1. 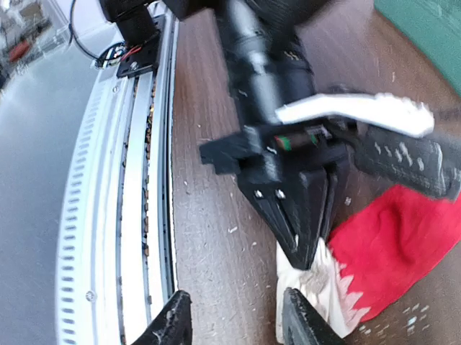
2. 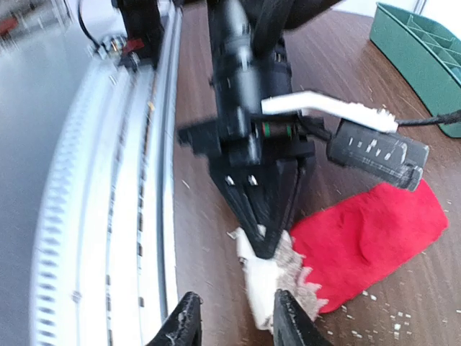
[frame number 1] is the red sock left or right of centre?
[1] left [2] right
2
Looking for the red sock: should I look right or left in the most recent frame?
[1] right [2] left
1
